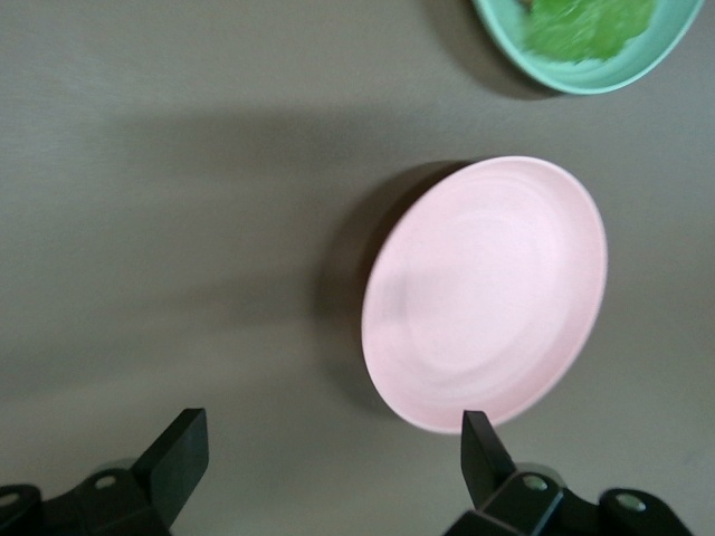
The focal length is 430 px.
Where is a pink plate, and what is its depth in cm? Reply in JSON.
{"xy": [487, 281], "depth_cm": 32.0}
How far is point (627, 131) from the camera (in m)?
0.335
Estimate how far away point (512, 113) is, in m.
0.295
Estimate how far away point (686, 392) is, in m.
0.465
